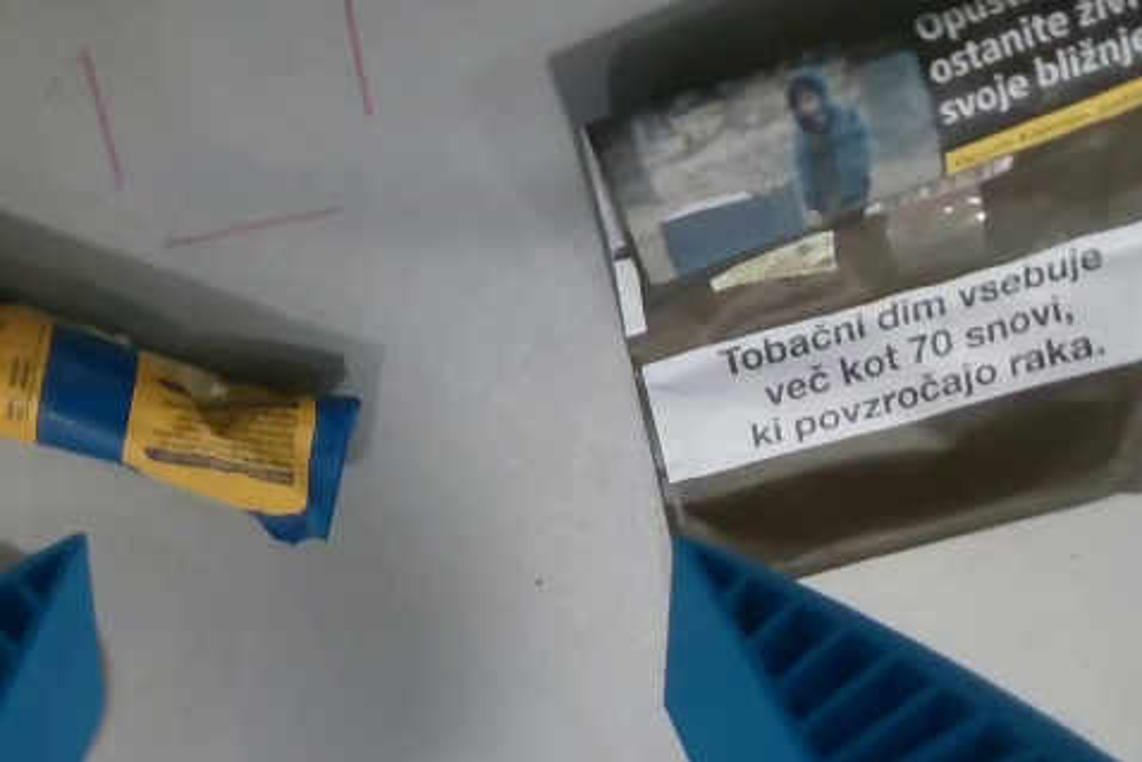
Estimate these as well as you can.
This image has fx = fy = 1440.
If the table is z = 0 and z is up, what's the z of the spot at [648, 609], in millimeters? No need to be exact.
0 millimetres.
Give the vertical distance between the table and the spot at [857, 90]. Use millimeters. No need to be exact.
31 millimetres.
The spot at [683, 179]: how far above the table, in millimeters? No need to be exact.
29 millimetres.
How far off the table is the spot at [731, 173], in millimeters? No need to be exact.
30 millimetres.
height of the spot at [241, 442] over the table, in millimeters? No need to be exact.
31 millimetres.
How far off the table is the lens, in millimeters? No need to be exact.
370 millimetres.
